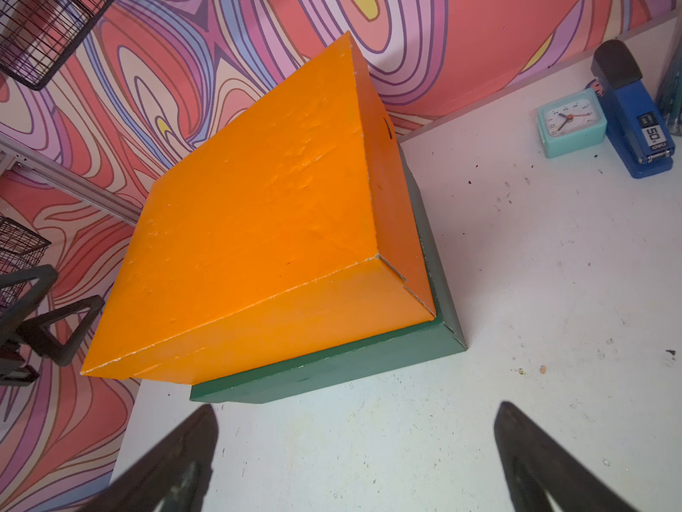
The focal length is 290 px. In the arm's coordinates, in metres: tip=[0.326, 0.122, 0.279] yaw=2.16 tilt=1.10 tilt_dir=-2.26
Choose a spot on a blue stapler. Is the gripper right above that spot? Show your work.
Blue stapler: pixel (640, 137)
Going straight down, the gripper lands at: (486, 440)
Error right in the picture ≈ 0.216 m
Error up in the picture ≈ 0.258 m
Picture right, in the arm's axes = (cos(yaw), sin(yaw)) = (cos(2.16), sin(2.16)) = (-0.556, 0.831)
Picture up, in the arm's axes = (-sin(yaw), cos(yaw)) = (-0.831, -0.556)
Move = error right × picture right + error up × picture up = 0.216 × (-0.556, 0.831) + 0.258 × (-0.831, -0.556) = (-0.334, 0.036) m
Goal = tip + move = (0.326, 0.122) + (-0.334, 0.036) = (-0.008, 0.158) m
Distance to move = √((-0.334)² + 0.036²) = 0.336 m
Lined up (within 0.02 m)? 0.336 ≥ 0.02, so no
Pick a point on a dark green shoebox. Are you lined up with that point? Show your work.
Dark green shoebox: pixel (424, 342)
Going straight down, the gripper lands at: (486, 440)
Error right in the picture ≈ -0.031 m
Error up in the picture ≈ 0.076 m
Picture right, in the arm's axes = (cos(yaw), sin(yaw)) = (cos(2.16), sin(2.16)) = (-0.556, 0.831)
Picture up, in the arm's axes = (-sin(yaw), cos(yaw)) = (-0.831, -0.556)
Move = error right × picture right + error up × picture up = -0.031 × (-0.556, 0.831) + 0.076 × (-0.831, -0.556) = (-0.046, -0.068) m
Goal = tip + move = (0.326, 0.122) + (-0.046, -0.068) = (0.280, 0.054) m
Distance to move = √((-0.046)² + (-0.068)²) = 0.082 m
Lined up (within 0.02 m)? 0.082 ≥ 0.02, so no
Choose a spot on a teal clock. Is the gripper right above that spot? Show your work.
Teal clock: pixel (572, 121)
Going straight down, the gripper lands at: (486, 440)
Error right in the picture ≈ 0.174 m
Error up in the picture ≈ 0.320 m
Picture right, in the arm's axes = (cos(yaw), sin(yaw)) = (cos(2.16), sin(2.16)) = (-0.556, 0.831)
Picture up, in the arm's axes = (-sin(yaw), cos(yaw)) = (-0.831, -0.556)
Move = error right × picture right + error up × picture up = 0.174 × (-0.556, 0.831) + 0.320 × (-0.831, -0.556) = (-0.363, -0.033) m
Goal = tip + move = (0.326, 0.122) + (-0.363, -0.033) = (-0.037, 0.089) m
Distance to move = √((-0.363)² + (-0.033)²) = 0.364 m
Lined up (within 0.02 m)? 0.364 ≥ 0.02, so no
